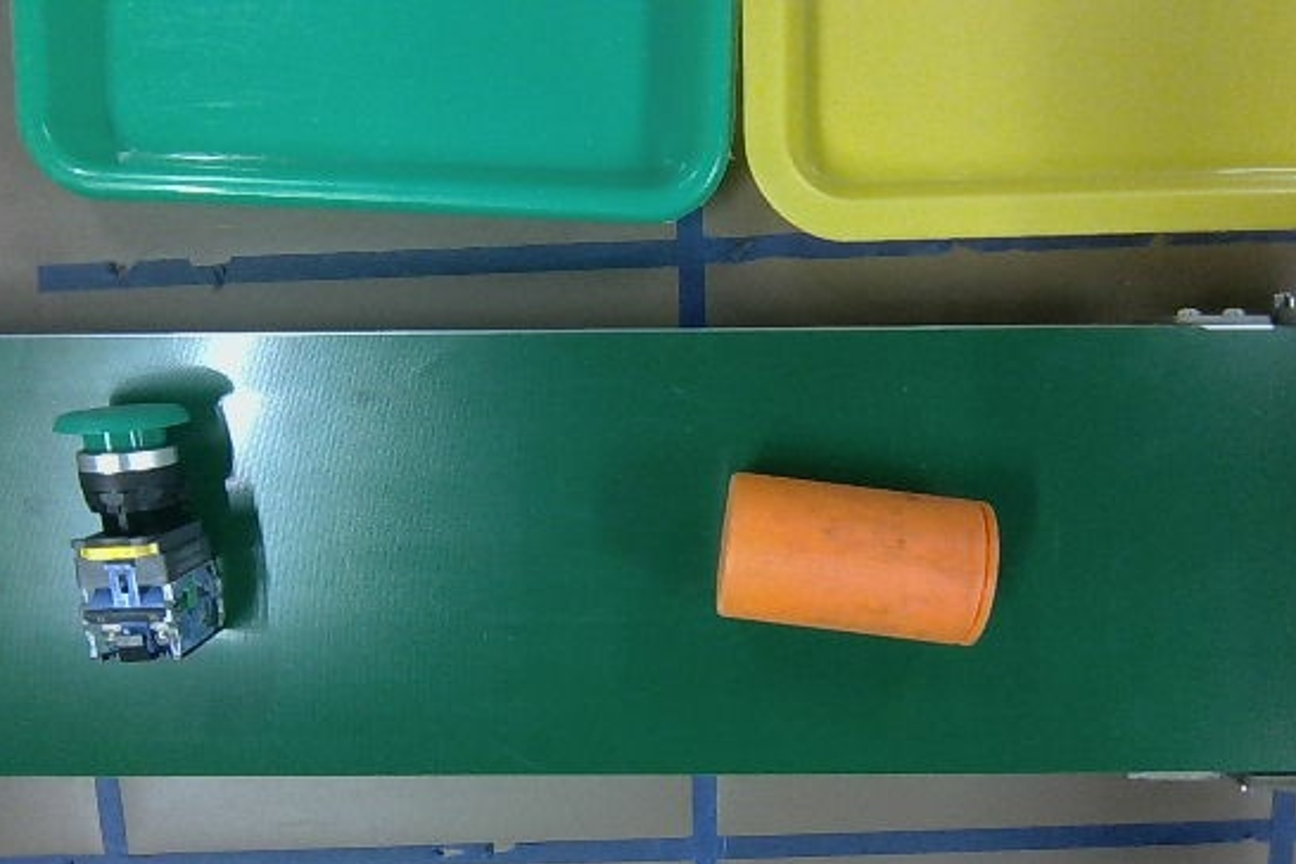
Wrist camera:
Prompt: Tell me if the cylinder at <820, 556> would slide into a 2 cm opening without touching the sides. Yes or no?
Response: no

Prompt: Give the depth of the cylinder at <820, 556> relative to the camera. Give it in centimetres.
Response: 33.6 cm

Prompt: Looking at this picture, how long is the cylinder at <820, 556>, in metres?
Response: 0.082 m

